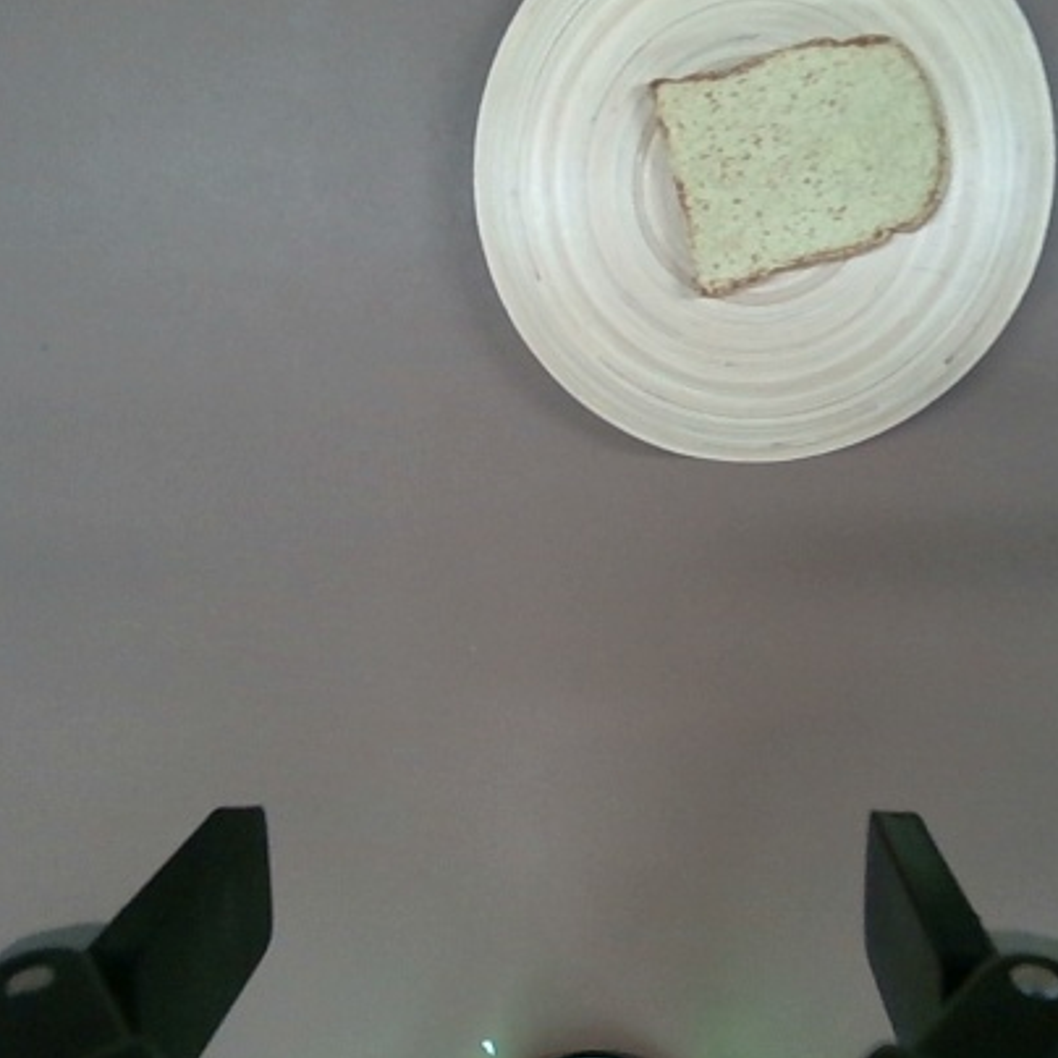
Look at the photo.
With the gripper opened to 4 inches, will the toast fit between the fingers?
Options: Yes | No
No

Give me the range from the camera to the toast.
Options: 21 inches | 10 inches
21 inches

From the camera, how far is the plate?
Options: 22 inches | 14 inches
22 inches

So how far is the toast at pixel x=802, y=161 from the plate at pixel x=585, y=242?
Options: 5 inches | 2 inches
5 inches

